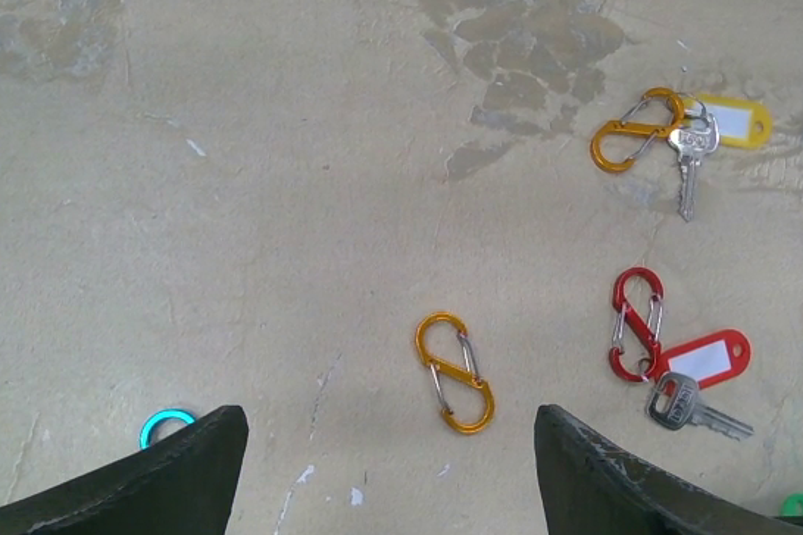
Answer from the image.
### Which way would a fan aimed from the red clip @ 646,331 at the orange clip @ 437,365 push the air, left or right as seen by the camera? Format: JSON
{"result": "left"}

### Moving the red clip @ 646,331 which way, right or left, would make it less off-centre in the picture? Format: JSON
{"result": "left"}

